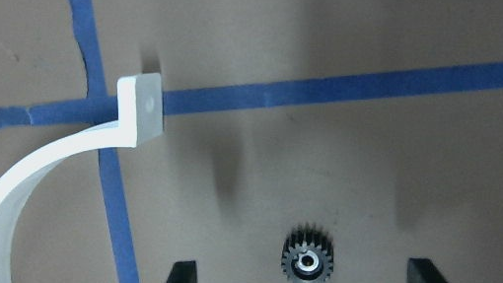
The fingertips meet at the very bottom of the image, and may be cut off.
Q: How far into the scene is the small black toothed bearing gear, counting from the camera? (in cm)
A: 19.0 cm
